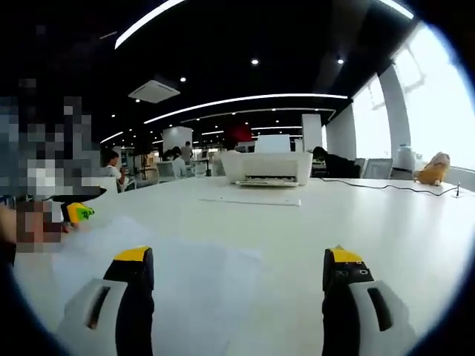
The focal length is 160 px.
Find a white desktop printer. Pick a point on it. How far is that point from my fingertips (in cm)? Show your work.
Where the fingertips would meet: pixel (250, 244), depth ≈ 12.8 cm
White desktop printer: pixel (272, 170), depth ≈ 72.0 cm
Forward = object depth - fingertip depth = 72.0 - 12.8 = 59.2 cm
Right of the fingertips ≈ 15.1 cm
Down from the fingertips ≈ -10.3 cm
Straight-line distance = √(forward² + right² + down²) = √(59.2² + 15.1² + (-10.3)²) = 62.0 cm
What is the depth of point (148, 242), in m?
0.205
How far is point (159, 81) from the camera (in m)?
2.337
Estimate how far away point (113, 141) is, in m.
4.763
